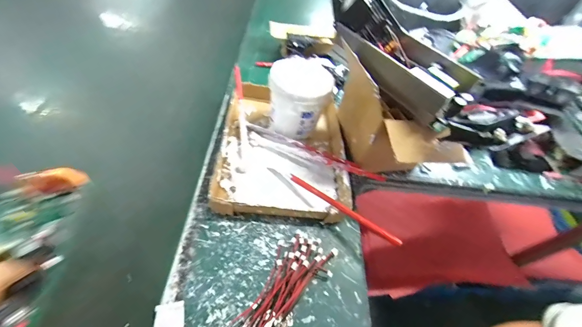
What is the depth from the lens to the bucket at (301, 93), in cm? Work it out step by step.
Opposite edges: (298, 56), (298, 140)
Physical span across the view ≈ 17.2 cm
Apparent span = 140 − 56 = 84 px
Focal length ≈ 270 px
Distance = focal length × physical span ÷ apparent span = 270 × 17.2 ÷ 84 = 55.3 cm
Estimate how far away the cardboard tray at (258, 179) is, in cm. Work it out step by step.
Opposite edges: (208, 188), (351, 188)
Physical span across the view ≈ 29.0 cm
Apparent span = 351 − 208 = 143 px
Distance = focal length × physical span ÷ apparent span = 270 × 29.0 ÷ 143 = 54.8 cm
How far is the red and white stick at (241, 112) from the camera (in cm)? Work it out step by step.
Opposite edges: (237, 65), (244, 159)
Physical span across the view ≈ 20.0 cm
Apparent span = √((244 − 237)² + (159 − 65)²) = 94 px
Distance = focal length × physical span ÷ apparent span = 270 × 20.0 ÷ 94 = 57.4 cm
